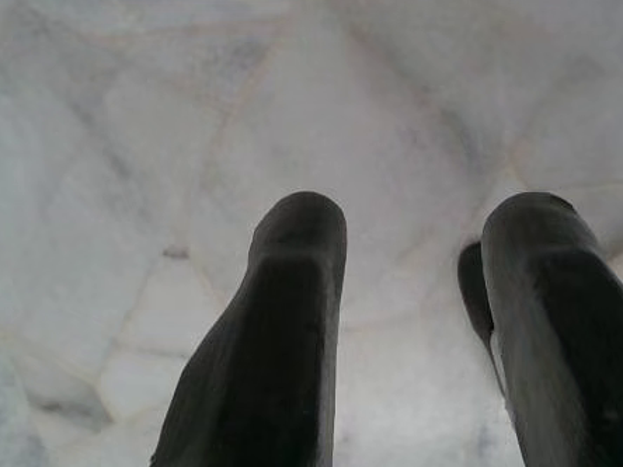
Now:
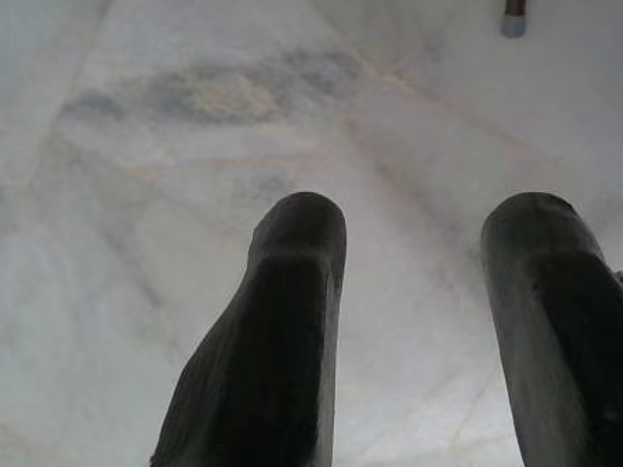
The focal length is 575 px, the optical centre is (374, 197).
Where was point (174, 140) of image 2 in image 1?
[145, 7]
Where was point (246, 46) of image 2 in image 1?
out of view
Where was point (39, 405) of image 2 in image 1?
[2, 285]
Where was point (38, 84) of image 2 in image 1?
out of view
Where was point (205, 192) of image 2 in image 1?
[176, 59]
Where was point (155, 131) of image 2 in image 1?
out of view
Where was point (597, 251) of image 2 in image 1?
on the gripper
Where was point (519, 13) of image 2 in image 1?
out of view
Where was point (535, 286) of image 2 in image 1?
on the gripper
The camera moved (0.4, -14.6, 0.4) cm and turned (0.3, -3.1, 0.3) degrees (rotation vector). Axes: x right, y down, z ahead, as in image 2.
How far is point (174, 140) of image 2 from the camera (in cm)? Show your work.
Same point in image 1: (145, 7)
Lens distortion: small
Corrected for the turn = (145, 7) rotated by (-0.3, 3.1, -0.3) degrees = (180, 15)
Shift in y = 15 - 140 = -125 px
Pixels from centre = 15 - 197 = -182 px
Depth = (focal length · move down - pixels from centre · move ahead) / shift = (575 · (-14.6) - (-182) · 0.4) / (-125) = (-8395 - (-72.8)) / (-125) = -8322.2 / (-125) = 66.6 cm
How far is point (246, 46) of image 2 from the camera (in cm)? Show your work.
Same point in image 1: out of view, so can't triangulate
Depth by eye ≈ 63.8 cm
